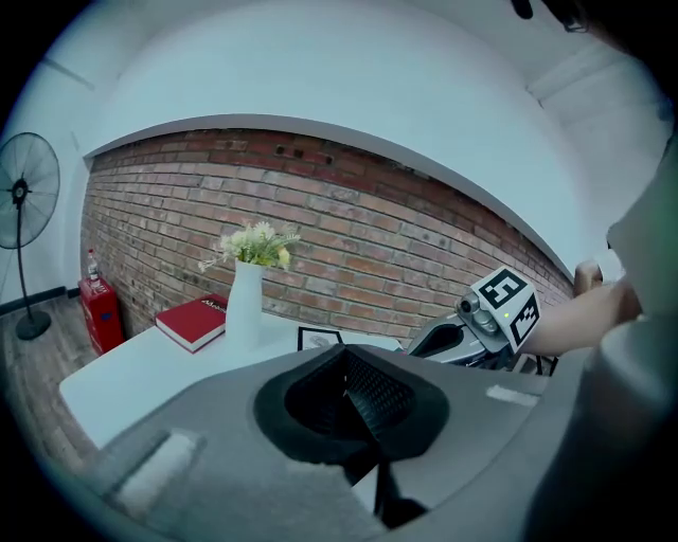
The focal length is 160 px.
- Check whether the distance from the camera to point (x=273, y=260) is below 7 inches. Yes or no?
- no
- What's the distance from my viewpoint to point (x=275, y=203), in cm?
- around 54.3 centimetres
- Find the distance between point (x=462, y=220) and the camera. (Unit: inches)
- around 23.3 inches
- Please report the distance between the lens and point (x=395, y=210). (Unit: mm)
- around 571 millimetres
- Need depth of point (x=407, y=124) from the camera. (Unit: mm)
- around 395 millimetres
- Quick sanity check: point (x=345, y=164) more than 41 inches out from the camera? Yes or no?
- no
